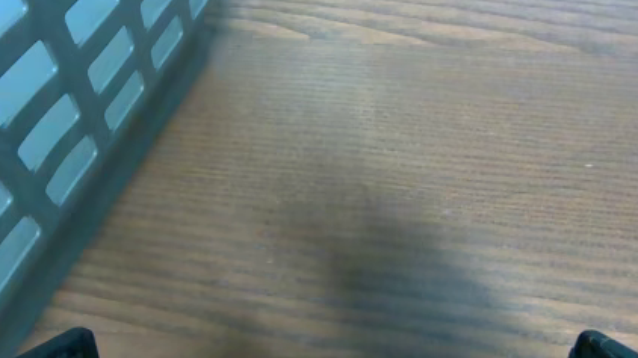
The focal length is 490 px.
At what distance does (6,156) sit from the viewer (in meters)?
0.14

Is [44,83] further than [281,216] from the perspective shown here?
No

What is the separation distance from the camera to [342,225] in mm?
225

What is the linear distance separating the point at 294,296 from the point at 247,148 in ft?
0.27

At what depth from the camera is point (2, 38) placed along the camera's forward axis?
128mm

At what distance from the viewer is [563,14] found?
30.7 centimetres

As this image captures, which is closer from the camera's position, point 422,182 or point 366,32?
point 422,182

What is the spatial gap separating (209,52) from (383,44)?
0.10 m

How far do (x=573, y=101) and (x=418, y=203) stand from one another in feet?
0.37

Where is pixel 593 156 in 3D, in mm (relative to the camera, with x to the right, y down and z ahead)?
(139, -11, 244)

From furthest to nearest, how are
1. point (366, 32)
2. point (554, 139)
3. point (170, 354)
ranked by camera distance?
point (366, 32)
point (554, 139)
point (170, 354)

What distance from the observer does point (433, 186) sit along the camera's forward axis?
0.24 m

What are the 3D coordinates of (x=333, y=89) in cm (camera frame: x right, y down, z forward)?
(0.8, -4.9, 27.3)

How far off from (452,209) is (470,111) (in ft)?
0.21

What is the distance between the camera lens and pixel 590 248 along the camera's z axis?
216mm

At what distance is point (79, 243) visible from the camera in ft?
0.71

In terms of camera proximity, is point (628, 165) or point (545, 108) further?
point (545, 108)

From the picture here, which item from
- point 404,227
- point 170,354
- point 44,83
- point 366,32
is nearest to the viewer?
point 44,83

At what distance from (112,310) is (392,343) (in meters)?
0.12

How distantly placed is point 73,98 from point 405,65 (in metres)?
0.18

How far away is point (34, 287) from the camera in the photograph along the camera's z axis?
0.636 feet

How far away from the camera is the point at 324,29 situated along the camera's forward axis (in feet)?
0.99

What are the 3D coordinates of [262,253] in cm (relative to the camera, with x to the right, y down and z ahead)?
(-2.5, 3.3, 21.8)
